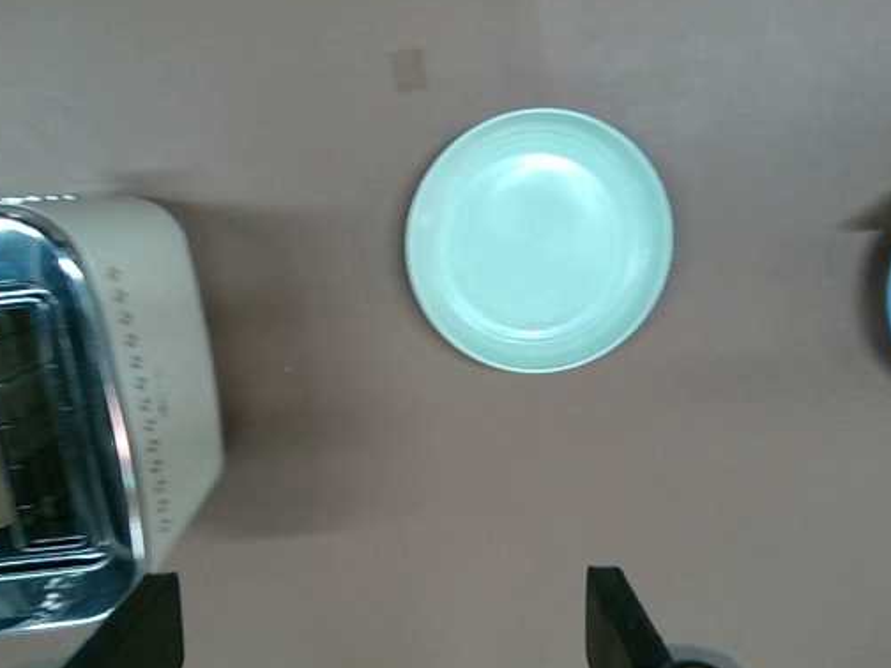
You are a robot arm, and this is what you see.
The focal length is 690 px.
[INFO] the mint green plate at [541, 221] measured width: 8.0in
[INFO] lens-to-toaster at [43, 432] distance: 15.9in
